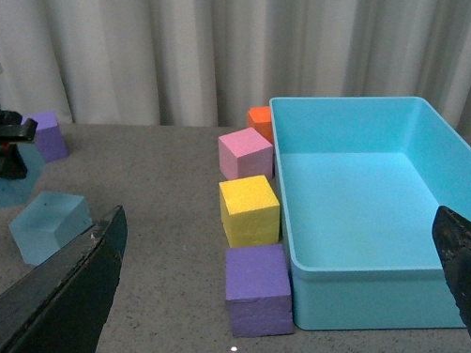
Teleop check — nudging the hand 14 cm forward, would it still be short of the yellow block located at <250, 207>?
yes
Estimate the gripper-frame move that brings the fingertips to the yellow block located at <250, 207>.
0.2 cm to the right, 21.5 cm down, 24.7 cm forward
